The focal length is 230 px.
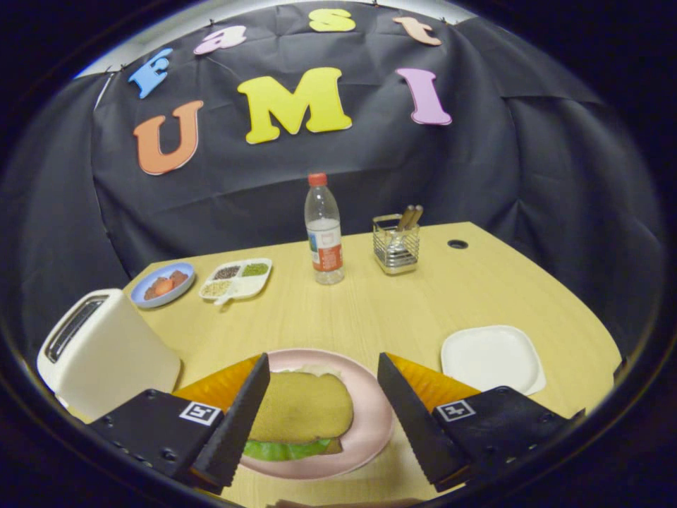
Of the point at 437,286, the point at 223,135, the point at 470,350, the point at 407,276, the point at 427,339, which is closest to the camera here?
the point at 470,350

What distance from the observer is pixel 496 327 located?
0.264 m

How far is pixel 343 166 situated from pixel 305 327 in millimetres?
601

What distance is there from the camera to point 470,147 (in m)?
0.677

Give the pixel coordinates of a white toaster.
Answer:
(101,351)

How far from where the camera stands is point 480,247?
54.9 centimetres

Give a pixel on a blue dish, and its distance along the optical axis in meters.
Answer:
[163,284], 0.446 meters

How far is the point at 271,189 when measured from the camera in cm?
70.6

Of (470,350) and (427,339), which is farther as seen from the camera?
(427,339)

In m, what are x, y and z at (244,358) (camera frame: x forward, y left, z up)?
(0.282, 0.138, -0.176)

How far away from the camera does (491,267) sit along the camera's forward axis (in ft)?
1.475

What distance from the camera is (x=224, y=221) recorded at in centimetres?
72.2

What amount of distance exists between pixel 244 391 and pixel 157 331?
0.404 metres

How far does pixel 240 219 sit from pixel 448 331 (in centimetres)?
71.9

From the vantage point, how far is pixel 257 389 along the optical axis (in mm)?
103

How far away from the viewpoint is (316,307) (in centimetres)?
39.0

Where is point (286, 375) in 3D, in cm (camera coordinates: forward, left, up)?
(22.2, 5.9, -16.1)

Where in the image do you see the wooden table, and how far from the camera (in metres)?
[379,310], 0.369 metres

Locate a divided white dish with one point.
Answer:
[235, 278]

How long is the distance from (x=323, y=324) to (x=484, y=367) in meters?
0.259

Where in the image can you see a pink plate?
(369, 416)

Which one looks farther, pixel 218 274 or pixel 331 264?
pixel 218 274

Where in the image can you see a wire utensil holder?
[396, 243]
